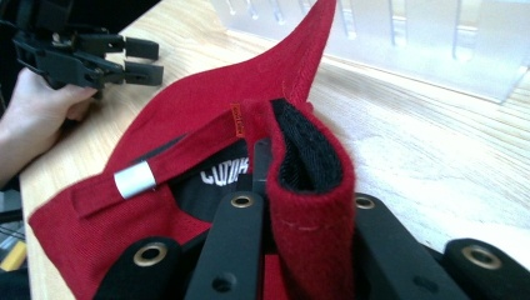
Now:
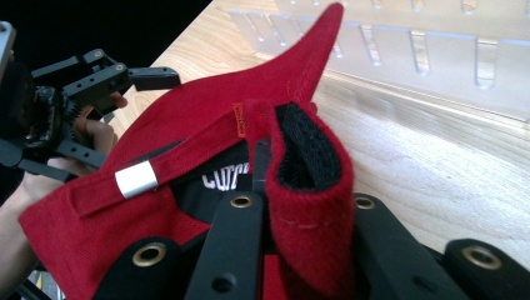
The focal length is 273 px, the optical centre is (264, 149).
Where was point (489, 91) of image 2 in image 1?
[466, 67]
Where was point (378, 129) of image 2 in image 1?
[348, 107]
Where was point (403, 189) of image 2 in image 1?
[371, 169]
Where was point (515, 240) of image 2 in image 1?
[488, 223]
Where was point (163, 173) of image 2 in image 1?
moved
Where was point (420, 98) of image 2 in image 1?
[394, 78]
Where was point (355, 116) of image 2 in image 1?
[325, 94]
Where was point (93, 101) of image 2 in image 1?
moved
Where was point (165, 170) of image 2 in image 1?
moved
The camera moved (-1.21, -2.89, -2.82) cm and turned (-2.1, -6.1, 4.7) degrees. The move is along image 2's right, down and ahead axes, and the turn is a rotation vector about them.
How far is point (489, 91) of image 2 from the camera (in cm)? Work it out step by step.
Match in image 1: (466, 67)
Lens distortion: small
With the camera's turn undone = (466, 67) rotated by (2.1, 6.1, -4.7) degrees = (509, 29)
Shift in y = 29 - 91 = -62 px
Pixels from centre = 29 - 149 = -120 px
Depth = (focal length * move down - pixels from centre * move ahead) / shift = (273 * (-2.89) - (-120) * (-2.82)) / (-62) = (-788.97 - 338.4) / (-62) = -1127.37 / (-62) = 18.2 cm
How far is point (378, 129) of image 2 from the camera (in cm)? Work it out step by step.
Match in image 1: (348, 107)
Lens distortion: small
With the camera's turn undone = (348, 107) rotated by (2.1, 6.1, -4.7) degrees = (377, 87)
Shift in y = 87 - 129 = -42 px
Pixels from centre = 87 - 149 = -62 px
Depth = (focal length * move down - pixels from centre * move ahead) / shift = (273 * (-2.89) - (-62) * (-2.82)) / (-42) = (-788.97 - 174.84) / (-42) = -963.81 / (-42) = 22.9 cm
